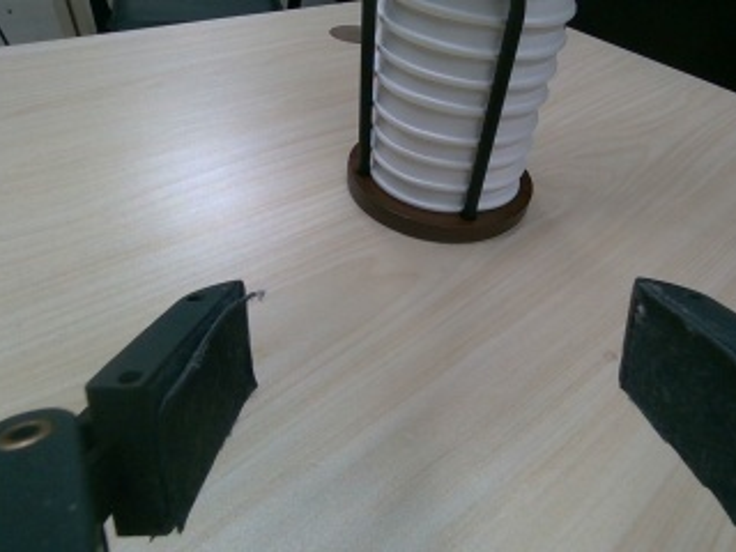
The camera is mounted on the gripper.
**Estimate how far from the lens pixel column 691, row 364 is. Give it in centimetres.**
7.5

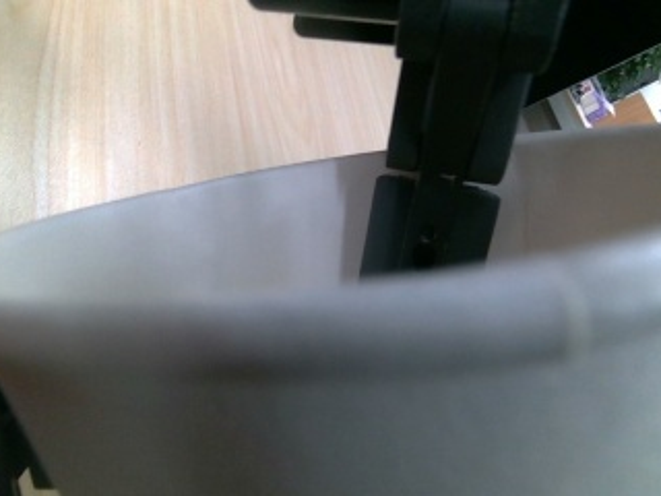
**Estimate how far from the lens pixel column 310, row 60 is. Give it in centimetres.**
37.2

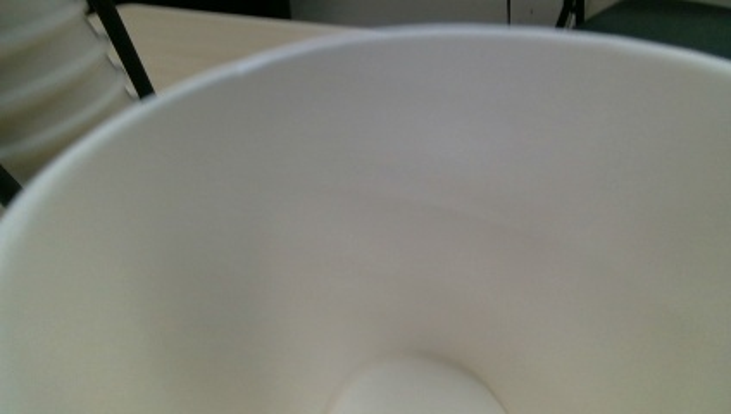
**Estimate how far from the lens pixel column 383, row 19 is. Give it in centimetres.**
151.7

